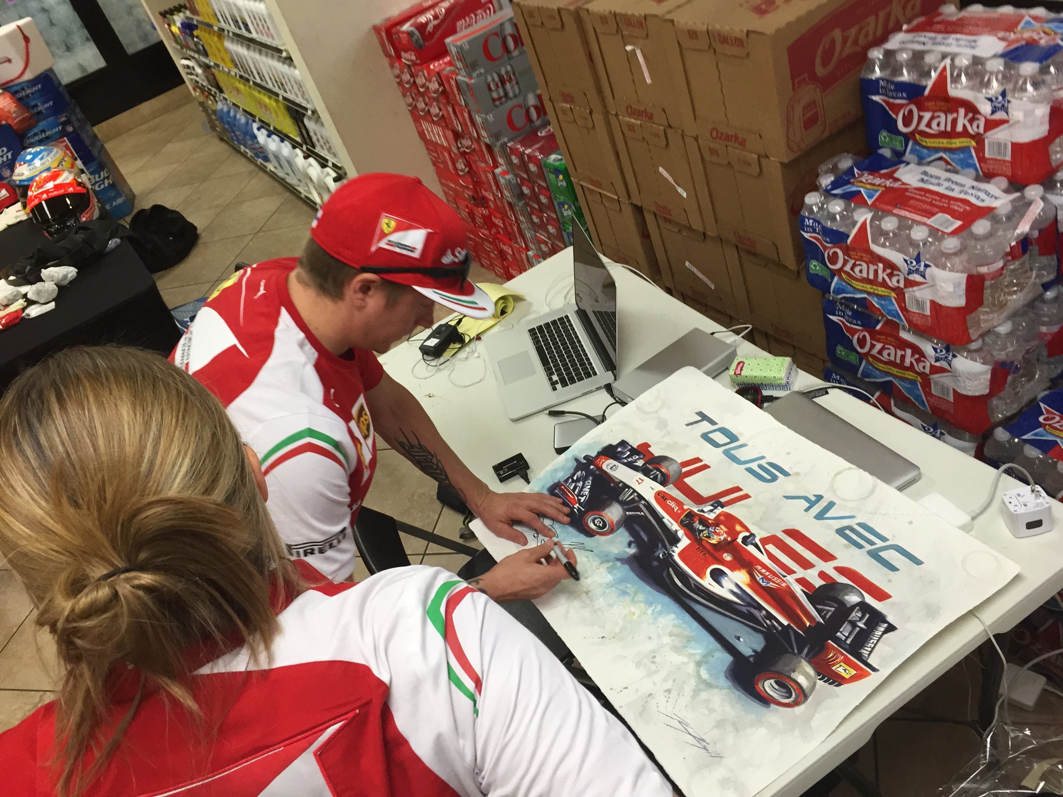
**Question:** Which one is deeper in the image, the silver laptop located at x=559, y=343 or the pack of bottled water located at x=929, y=242?
**Answer:** The silver laptop

**Question:** Along whichever side is longest, how long is the pack of bottled water located at x=929, y=242?
**Answer:** Approx. 0.37 m

**Question:** Which is farther from the spot the photo was taken from, the cardboard box located at x=765, y=192 or the red ferrari cap located at x=400, y=236?
**Answer:** The cardboard box

